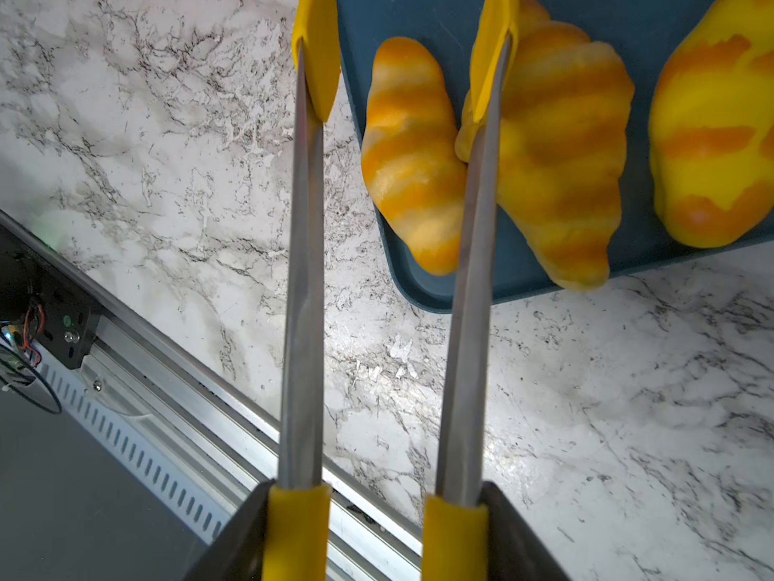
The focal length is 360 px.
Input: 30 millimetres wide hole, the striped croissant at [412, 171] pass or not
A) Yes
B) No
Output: B)
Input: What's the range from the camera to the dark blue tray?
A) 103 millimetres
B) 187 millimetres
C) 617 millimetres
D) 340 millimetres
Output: B)
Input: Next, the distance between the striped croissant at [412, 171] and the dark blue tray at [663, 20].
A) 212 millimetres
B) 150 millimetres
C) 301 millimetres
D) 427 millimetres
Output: B)
